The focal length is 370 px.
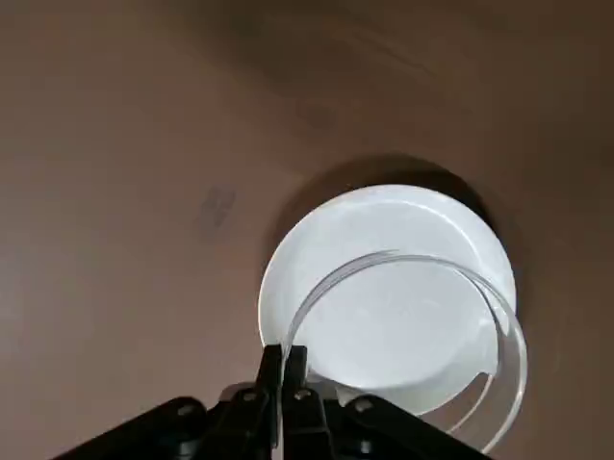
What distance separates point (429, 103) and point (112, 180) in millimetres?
229

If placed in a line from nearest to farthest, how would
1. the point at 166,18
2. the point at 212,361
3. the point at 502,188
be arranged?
the point at 166,18 < the point at 502,188 < the point at 212,361

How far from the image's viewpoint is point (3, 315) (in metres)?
0.28

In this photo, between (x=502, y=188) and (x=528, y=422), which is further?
(x=528, y=422)

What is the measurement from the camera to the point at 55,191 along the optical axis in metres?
0.26

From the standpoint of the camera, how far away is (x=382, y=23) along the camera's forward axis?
0.25 m

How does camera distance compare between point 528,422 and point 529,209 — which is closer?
point 529,209

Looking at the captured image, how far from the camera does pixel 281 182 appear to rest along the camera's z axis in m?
0.27

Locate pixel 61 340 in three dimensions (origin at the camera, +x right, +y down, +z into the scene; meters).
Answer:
(-0.190, 0.085, 0.286)

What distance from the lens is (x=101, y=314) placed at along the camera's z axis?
0.28 meters

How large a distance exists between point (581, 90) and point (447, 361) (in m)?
0.22

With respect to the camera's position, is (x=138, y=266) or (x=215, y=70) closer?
(x=215, y=70)

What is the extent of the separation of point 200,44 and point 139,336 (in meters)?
0.22

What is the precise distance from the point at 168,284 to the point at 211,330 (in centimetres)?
4.8

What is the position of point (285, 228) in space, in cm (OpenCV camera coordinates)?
(-1.6, -0.1, 27.2)

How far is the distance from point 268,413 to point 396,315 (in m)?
0.19

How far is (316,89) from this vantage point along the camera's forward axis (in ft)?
0.83

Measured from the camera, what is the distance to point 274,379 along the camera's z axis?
0.12 m

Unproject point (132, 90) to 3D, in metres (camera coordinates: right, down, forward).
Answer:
(-0.119, -0.094, 0.252)

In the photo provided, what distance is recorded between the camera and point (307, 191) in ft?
0.88

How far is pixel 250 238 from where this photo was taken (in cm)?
27.3

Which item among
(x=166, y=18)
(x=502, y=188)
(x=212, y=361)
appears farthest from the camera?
(x=212, y=361)

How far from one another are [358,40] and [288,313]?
197 mm
